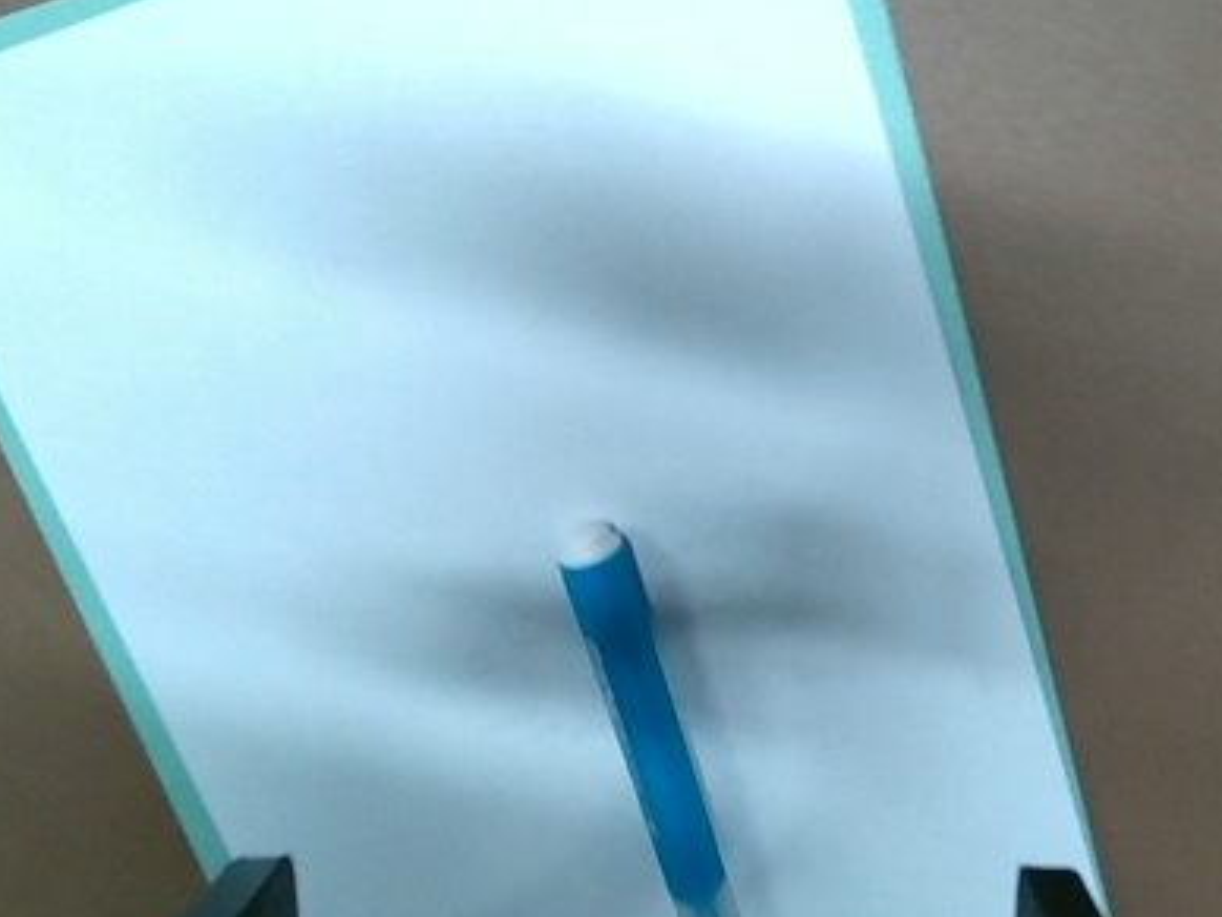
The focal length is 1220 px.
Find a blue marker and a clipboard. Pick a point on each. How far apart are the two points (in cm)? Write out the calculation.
Blue marker: pixel (650, 767), depth: about 29.4 cm
Clipboard: pixel (303, 354), depth: about 27.7 cm
Difference in the image plane: about 12.5 cm
Depth difference = 29.4 - 27.7 = 1.7 cm
Total distance = sqrt(difference in the image plane^2 + depth difference^2) = sqrt(12.5^2 + 1.7^2) = 12.6 cm
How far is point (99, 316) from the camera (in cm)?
27.4
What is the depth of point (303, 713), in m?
0.301
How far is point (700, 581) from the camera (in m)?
0.292
